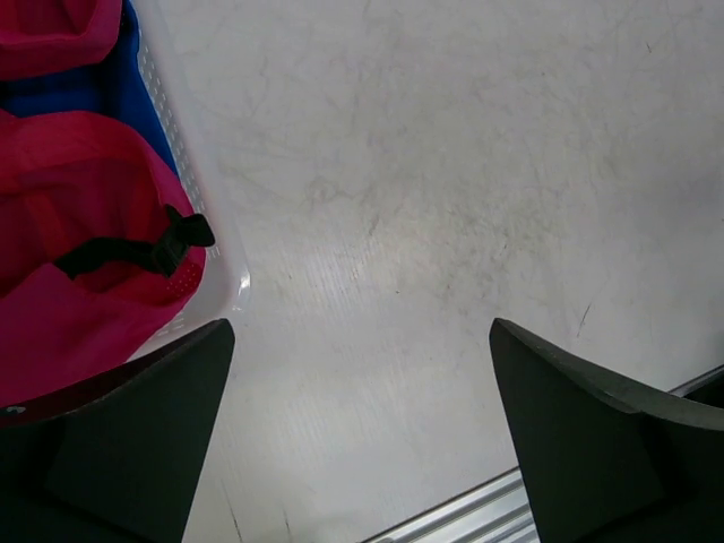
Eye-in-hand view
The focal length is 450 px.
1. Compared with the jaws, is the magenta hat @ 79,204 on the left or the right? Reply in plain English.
To reach the magenta hat @ 79,204, the hand has to go left.
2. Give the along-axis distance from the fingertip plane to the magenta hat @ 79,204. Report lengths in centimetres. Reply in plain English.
The gripper's remaining advance to be level with the magenta hat @ 79,204 is 13.8cm.
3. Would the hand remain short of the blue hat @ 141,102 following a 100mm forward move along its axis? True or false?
true
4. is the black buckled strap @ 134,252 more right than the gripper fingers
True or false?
false
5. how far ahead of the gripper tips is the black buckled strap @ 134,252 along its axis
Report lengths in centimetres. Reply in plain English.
Moving straight along its axis, the tool tip reaches the level of the black buckled strap @ 134,252 after 7.2cm.
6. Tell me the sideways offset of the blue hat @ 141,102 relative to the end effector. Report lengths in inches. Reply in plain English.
Centering the tool tip on the blue hat @ 141,102 calls for a sideways translation of 5.4in to the left.
